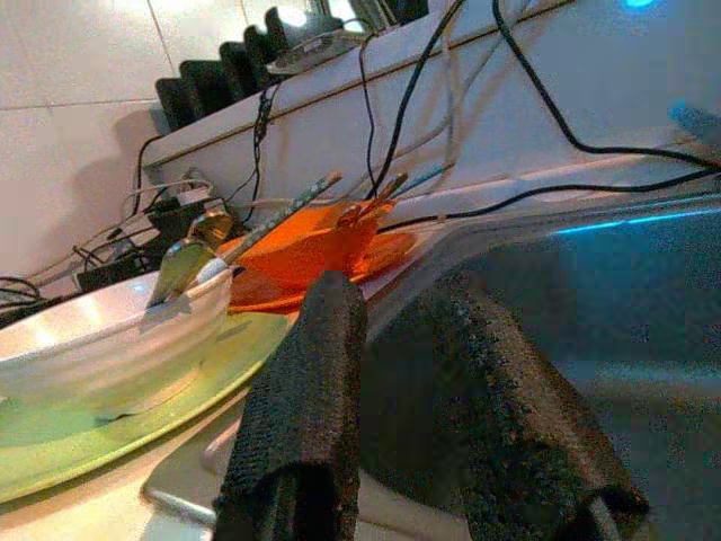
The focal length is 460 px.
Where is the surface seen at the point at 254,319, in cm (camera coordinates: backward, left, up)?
(-36.1, 8.4, -4.2)

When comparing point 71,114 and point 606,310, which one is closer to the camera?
point 606,310

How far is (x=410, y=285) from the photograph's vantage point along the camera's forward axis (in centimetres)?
39.2

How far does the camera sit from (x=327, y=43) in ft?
1.72

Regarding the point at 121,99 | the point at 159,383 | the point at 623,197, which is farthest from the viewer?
the point at 121,99

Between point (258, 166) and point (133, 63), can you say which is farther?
point (133, 63)

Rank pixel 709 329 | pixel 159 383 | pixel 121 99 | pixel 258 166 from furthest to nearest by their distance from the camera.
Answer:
pixel 121 99, pixel 258 166, pixel 709 329, pixel 159 383

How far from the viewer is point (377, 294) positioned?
38.7cm

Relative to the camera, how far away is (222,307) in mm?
285

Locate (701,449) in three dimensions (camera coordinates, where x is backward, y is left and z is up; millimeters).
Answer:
(-348, -264, -141)

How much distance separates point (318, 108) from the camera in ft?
2.04

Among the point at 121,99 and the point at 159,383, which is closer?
the point at 159,383

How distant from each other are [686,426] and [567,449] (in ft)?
1.33

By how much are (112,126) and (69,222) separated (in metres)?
0.20

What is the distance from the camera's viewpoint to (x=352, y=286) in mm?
98

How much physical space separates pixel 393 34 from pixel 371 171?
160 millimetres

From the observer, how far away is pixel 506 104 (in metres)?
0.49

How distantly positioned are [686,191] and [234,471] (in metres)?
0.48

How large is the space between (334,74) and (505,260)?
12.90 inches

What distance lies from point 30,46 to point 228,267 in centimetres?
73.5

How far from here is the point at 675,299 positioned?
387 mm

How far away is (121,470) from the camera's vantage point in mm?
231

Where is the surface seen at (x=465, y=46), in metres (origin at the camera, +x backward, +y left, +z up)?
(-0.489, -0.116, 0.238)
